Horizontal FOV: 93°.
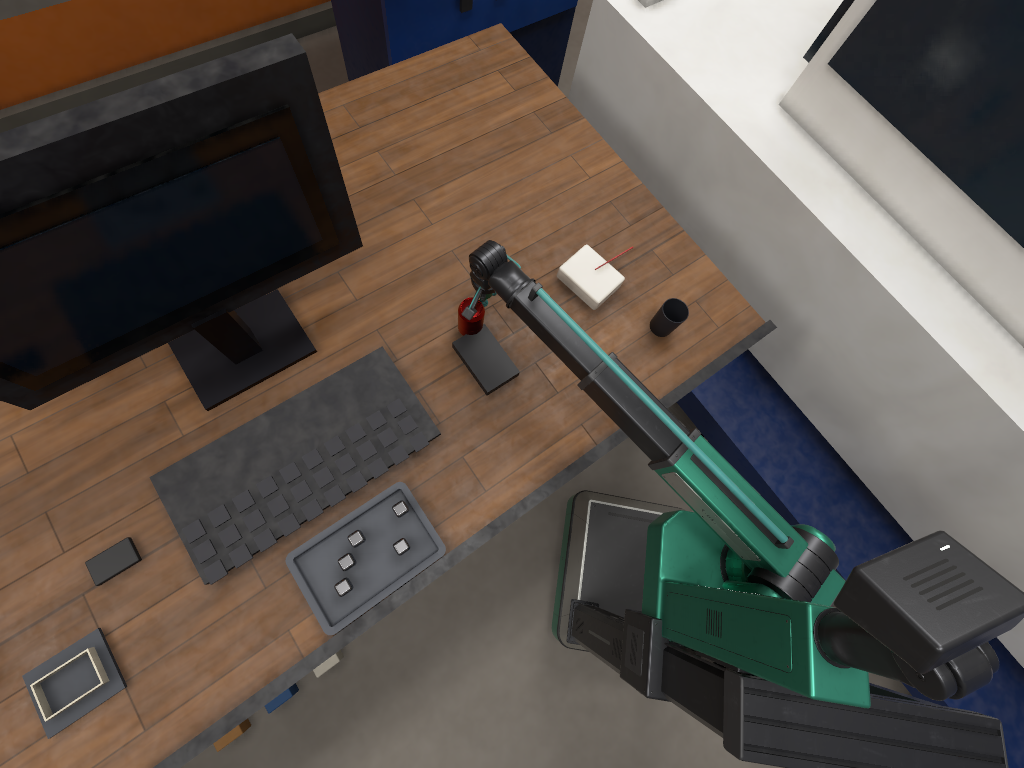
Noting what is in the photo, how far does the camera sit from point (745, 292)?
182.8 centimetres

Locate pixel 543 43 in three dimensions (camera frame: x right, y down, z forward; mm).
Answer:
(153, -1649, 2354)

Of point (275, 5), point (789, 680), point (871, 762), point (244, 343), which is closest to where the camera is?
point (789, 680)

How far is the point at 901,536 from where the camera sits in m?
1.919

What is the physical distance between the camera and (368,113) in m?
1.480

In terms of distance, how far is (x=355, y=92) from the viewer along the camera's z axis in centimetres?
150.1

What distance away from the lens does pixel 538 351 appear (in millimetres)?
1292

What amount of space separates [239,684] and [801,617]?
103.5 cm

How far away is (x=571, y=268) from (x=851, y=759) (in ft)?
3.655

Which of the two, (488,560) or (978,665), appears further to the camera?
(488,560)

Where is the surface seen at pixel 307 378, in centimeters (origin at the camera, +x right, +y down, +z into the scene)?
(-50.4, -1.4, 119.7)

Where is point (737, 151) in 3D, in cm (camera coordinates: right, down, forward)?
(71.9, -74.1, 154.9)

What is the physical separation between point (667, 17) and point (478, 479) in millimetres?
1676

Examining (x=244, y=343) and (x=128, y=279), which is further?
(x=244, y=343)

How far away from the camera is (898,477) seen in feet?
5.576

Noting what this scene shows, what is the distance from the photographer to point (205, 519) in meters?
1.054

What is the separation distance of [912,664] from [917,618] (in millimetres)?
47

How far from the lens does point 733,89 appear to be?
1.584 metres

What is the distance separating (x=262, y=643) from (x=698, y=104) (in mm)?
1914

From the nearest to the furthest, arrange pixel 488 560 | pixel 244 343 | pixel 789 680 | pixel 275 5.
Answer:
1. pixel 789 680
2. pixel 244 343
3. pixel 488 560
4. pixel 275 5

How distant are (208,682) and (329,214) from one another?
3.171 ft

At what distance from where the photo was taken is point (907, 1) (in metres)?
1.194

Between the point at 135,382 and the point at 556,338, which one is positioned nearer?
the point at 556,338
